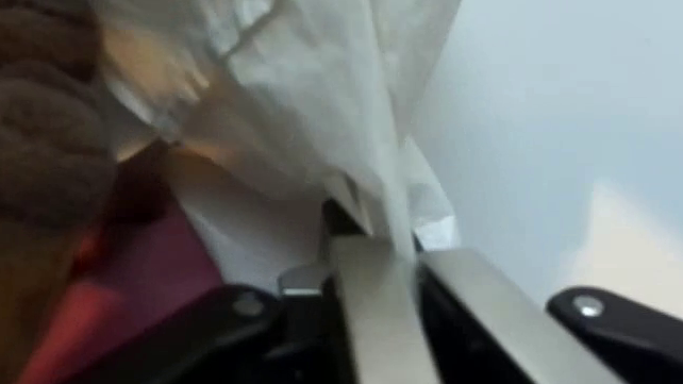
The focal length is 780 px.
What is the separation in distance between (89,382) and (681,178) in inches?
7.45

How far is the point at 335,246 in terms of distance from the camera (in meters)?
0.135

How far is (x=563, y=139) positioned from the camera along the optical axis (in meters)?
0.230

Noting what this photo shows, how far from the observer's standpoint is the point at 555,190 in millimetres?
230

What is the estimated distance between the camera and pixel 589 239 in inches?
9.12

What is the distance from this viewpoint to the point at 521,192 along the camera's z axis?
22.9cm

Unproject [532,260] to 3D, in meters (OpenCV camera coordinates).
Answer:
(0.052, 0.019, 0.231)

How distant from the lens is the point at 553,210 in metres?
0.230

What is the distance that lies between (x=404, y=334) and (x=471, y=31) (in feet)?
0.438

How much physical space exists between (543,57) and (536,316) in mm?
125

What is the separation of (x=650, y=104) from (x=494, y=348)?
0.144 m

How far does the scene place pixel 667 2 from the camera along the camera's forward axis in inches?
9.02

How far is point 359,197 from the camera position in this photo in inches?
5.52

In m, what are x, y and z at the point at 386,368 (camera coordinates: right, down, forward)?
(0.005, 0.022, 0.100)

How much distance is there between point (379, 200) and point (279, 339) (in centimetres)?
3.0

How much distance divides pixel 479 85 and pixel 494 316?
0.378 ft

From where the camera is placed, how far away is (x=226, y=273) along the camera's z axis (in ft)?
0.631

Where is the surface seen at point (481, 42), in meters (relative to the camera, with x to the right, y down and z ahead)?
(0.038, -0.042, 0.223)
